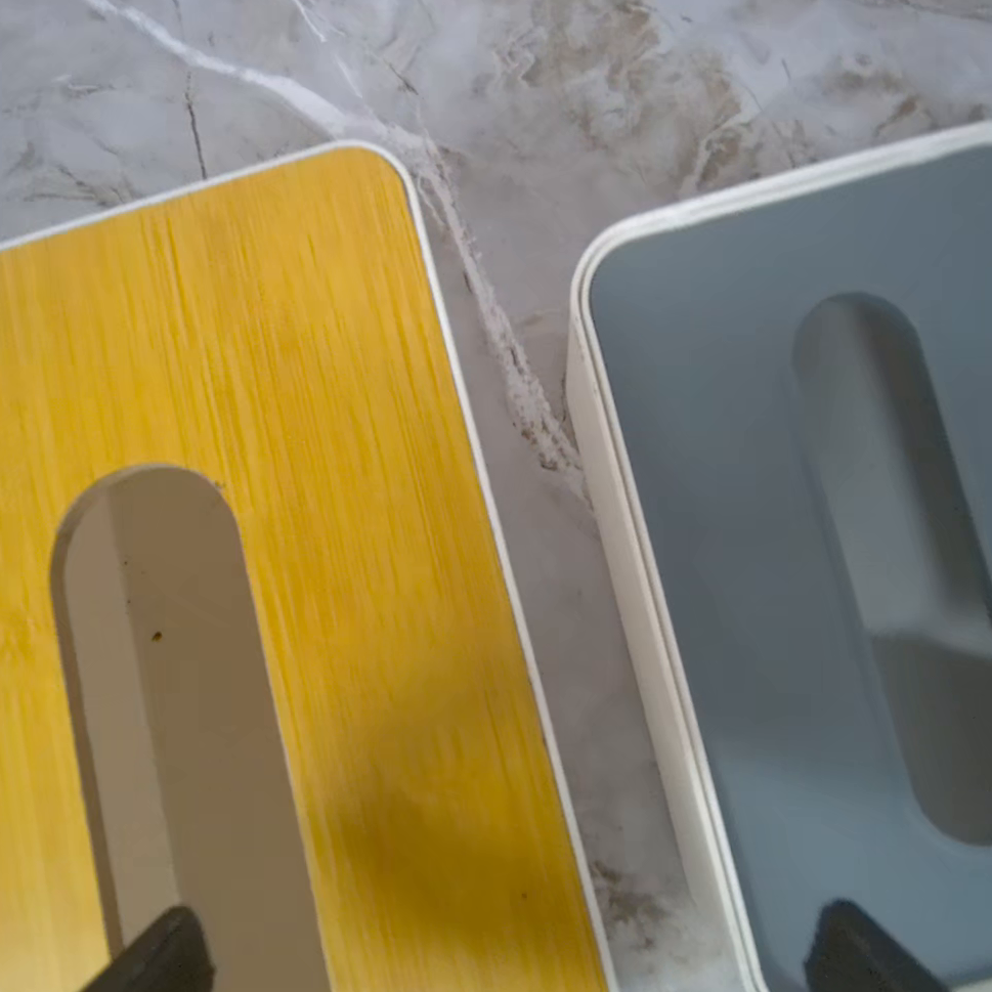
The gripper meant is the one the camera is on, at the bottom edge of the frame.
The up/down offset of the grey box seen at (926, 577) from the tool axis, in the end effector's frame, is 1.5 cm up.
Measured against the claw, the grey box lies right.
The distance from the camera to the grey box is 15.2 cm.
